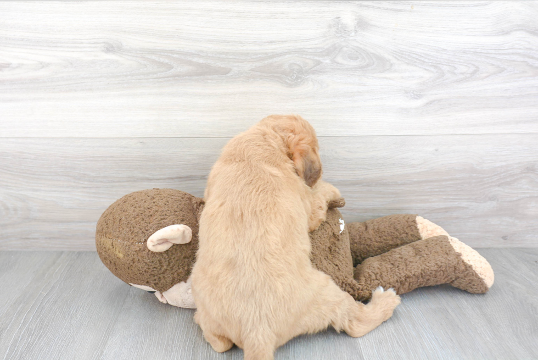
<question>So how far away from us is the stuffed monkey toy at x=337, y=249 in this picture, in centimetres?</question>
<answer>69.7</answer>
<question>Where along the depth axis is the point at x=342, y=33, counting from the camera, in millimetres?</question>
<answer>746</answer>
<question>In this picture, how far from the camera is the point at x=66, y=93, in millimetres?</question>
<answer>775</answer>
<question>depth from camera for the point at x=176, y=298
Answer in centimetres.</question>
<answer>69.2</answer>
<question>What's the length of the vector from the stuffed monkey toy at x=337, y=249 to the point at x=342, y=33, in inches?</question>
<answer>12.4</answer>
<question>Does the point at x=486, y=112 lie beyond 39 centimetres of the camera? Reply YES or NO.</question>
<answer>YES</answer>
